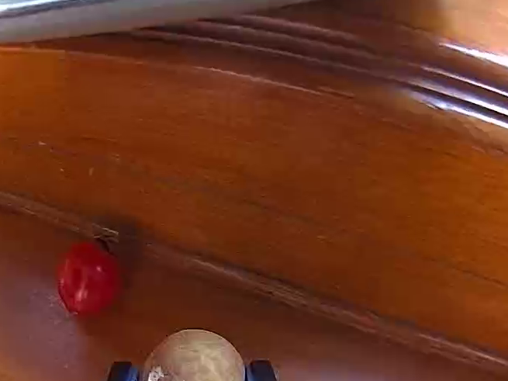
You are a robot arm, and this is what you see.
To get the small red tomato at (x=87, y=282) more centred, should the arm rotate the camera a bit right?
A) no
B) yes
A
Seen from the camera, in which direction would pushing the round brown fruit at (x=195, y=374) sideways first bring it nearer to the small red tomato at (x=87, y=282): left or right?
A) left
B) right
A
